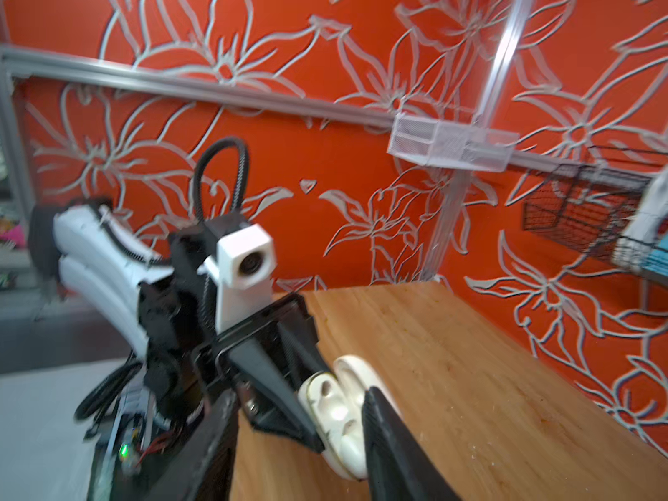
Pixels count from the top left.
Q1. From the camera's point of view, which is nearer: the surface at (x=74, y=427) or the surface at (x=342, y=150)?
A1. the surface at (x=74, y=427)

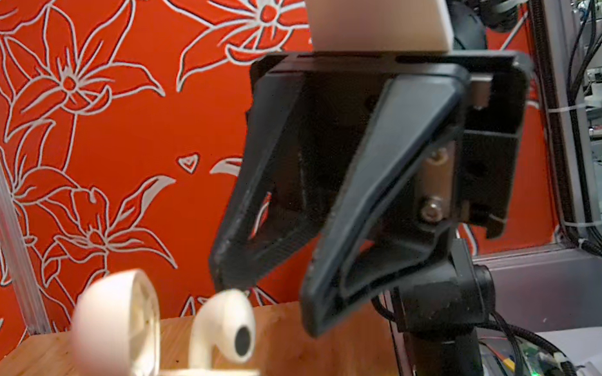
Q2. From the camera's point of view, which is nearer: the surface at (x=535, y=172) or the surface at (x=50, y=304)?
A2. the surface at (x=535, y=172)

